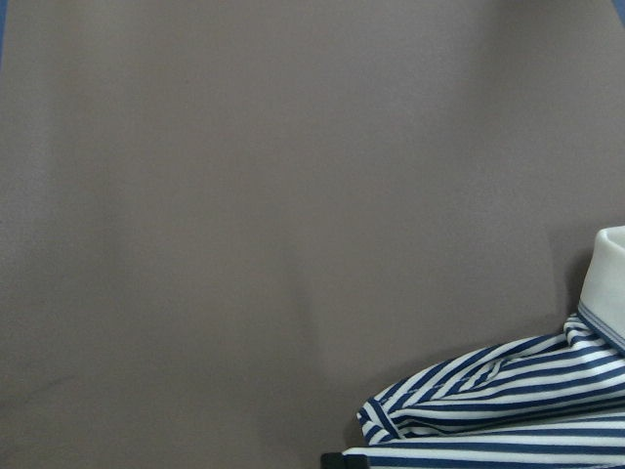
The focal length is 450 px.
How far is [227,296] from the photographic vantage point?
0.760 feet

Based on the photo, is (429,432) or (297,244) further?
(297,244)

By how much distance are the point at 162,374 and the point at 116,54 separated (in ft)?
0.654

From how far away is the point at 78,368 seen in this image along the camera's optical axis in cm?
22.2

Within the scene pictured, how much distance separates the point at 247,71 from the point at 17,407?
218 millimetres

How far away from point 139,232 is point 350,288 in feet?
0.383

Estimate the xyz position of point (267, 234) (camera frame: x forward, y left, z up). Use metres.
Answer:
(0.242, 0.024, 0.001)

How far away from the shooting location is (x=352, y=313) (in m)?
0.227

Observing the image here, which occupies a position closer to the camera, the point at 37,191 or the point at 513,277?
the point at 513,277

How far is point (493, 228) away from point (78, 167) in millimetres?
232

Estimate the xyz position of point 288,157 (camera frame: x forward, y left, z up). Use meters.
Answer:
(0.257, 0.014, 0.045)

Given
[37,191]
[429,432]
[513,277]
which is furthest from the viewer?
[37,191]

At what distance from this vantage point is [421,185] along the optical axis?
0.249 meters

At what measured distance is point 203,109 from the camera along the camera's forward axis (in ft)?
0.885

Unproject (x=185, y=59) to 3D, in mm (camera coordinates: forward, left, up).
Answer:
(282, 80, 111)

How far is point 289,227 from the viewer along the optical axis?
243 mm

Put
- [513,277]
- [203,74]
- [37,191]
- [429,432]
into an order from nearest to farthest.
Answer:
[429,432]
[513,277]
[37,191]
[203,74]

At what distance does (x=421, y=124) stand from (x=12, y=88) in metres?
0.250

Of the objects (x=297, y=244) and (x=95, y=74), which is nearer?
(x=297, y=244)

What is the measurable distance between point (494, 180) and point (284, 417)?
0.165 meters

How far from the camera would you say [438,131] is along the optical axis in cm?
26.0

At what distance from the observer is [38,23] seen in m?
0.295

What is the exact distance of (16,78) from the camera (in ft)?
0.922
